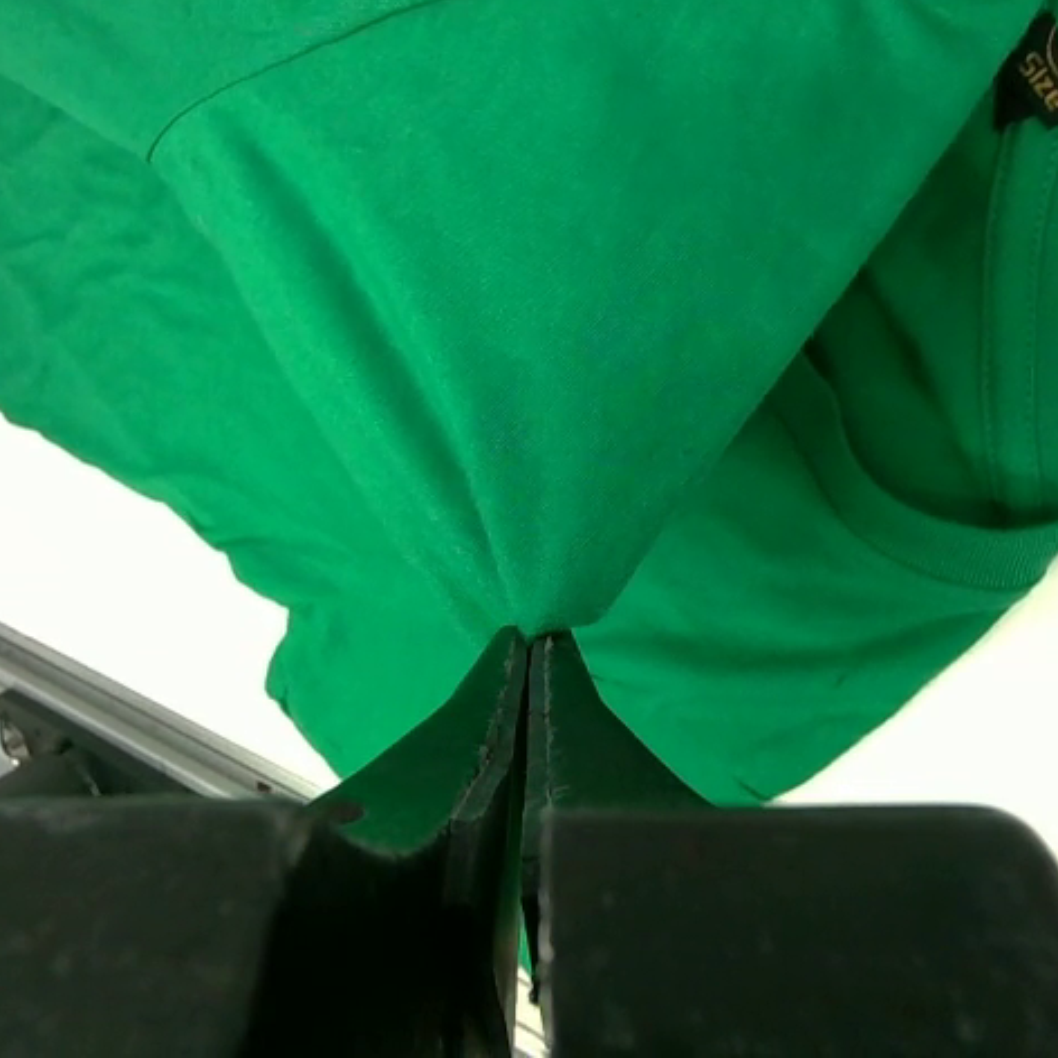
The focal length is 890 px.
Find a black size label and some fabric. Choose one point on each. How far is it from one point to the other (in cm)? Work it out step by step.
Black size label: pixel (1034, 77), depth ≈ 16.8 cm
Fabric: pixel (521, 319), depth ≈ 18.1 cm
Offset across the image ≈ 10.8 cm
Depth offset = 18.1 - 16.8 = 1.3 cm
Straight-line distance = √(offset across the image² + depth offset²) = √(10.8² + 1.3²) = 10.9 cm
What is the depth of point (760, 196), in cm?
18.2
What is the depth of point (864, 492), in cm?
21.4
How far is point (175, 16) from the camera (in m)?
0.23
